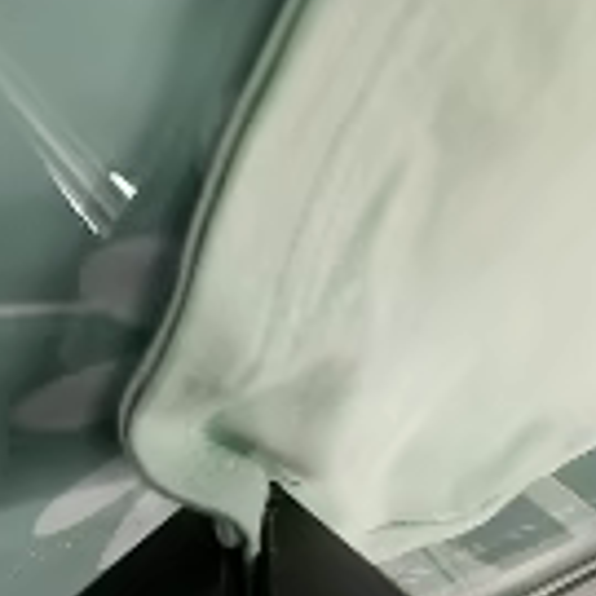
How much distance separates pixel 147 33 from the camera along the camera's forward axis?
0.094m

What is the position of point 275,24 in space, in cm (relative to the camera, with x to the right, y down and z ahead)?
(-0.2, -2.6, 10.3)

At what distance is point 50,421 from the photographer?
12.5cm

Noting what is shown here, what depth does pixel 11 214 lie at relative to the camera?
0.099m

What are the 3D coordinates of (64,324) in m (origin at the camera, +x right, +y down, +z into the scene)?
(-0.025, 0.003, 0.114)

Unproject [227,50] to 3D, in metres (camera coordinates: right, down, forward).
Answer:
(-0.007, -0.023, 0.101)

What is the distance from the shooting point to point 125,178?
105 mm

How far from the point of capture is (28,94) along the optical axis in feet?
0.298

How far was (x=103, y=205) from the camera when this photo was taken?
0.346 feet

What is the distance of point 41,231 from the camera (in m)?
0.103

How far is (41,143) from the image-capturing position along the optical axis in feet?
0.313

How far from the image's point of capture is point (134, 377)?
0.129 m

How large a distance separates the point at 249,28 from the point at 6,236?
1.19 inches

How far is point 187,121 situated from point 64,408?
4.0cm
